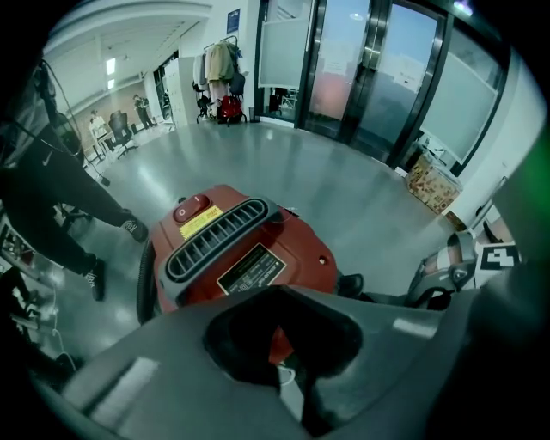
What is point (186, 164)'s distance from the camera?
103.6 centimetres

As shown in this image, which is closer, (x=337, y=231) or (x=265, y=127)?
(x=337, y=231)

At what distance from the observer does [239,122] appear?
1.92m

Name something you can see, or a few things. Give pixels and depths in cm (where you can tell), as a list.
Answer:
- yellow sticker [199,222]
- floor [344,189]: 89.7 cm
- black nameplate [252,271]
- red vacuum cleaner [258,249]

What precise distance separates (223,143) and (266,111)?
126.4 cm

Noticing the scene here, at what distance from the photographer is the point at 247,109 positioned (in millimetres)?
1793

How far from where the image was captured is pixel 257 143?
132.1 cm

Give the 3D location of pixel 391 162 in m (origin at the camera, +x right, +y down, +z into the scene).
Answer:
(1.531, -0.771, 1.294)

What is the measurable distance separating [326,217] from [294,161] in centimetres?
65.9

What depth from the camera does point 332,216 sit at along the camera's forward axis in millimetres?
730

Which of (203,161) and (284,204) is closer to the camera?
(284,204)

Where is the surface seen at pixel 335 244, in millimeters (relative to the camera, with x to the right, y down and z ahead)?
(304, 122, 621)

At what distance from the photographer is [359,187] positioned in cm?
93.3

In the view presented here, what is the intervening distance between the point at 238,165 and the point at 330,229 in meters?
0.87

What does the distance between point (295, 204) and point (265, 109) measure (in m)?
2.21

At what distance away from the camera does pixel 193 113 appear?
82.00 inches

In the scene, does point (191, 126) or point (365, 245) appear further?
point (191, 126)

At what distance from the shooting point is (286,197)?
31.83 inches
